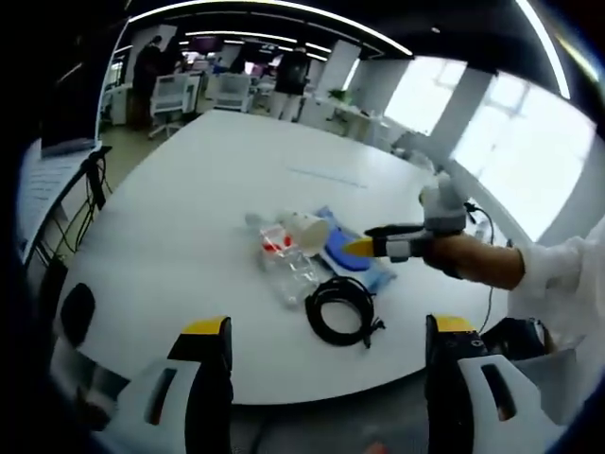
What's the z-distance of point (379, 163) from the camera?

Close to 97.5 cm.

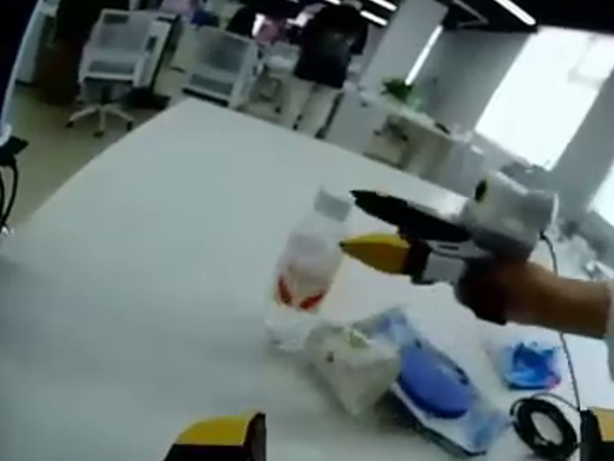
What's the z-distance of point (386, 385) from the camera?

Close to 32.8 cm.

